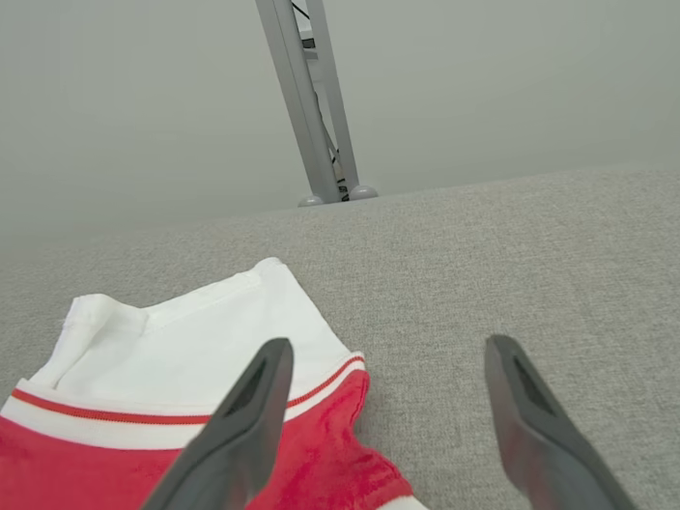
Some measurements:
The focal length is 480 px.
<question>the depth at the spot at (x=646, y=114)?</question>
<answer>Around 0.518 m.</answer>
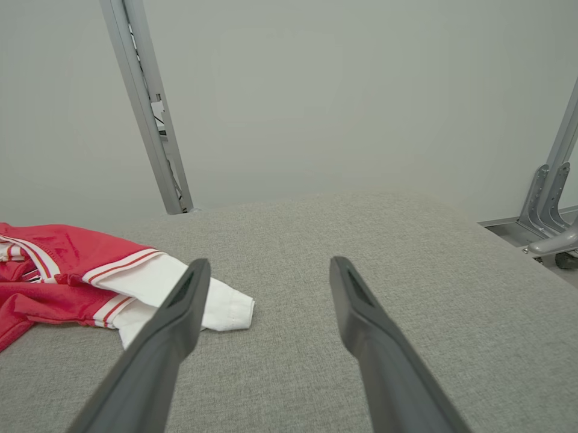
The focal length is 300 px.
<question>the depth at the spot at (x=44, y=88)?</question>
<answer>Around 0.501 m.</answer>
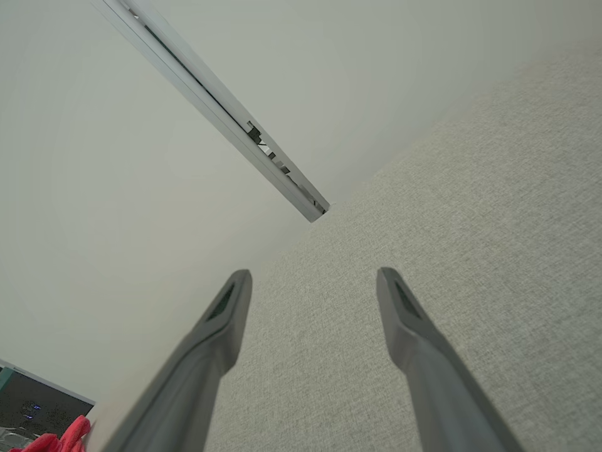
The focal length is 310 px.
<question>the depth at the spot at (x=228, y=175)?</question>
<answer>Around 0.659 m.</answer>
